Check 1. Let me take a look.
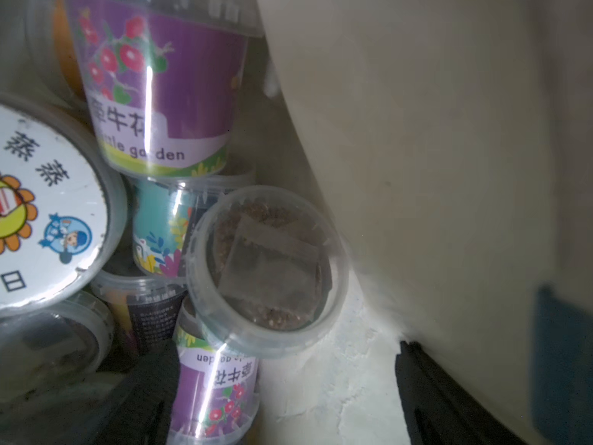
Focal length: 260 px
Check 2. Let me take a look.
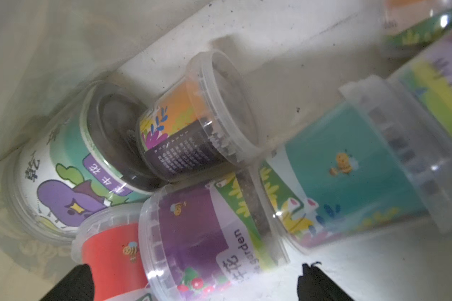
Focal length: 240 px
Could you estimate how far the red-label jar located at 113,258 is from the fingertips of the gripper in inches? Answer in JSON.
{"result_in": 2.1}
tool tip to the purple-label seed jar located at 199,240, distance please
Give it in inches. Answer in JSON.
{"result_in": 0.9}
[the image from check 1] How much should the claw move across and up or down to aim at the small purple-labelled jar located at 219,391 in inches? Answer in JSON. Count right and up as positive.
{"right_in": -1.3, "up_in": -1.7}
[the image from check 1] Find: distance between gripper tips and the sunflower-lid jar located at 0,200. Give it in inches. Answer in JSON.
{"result_in": 5.0}
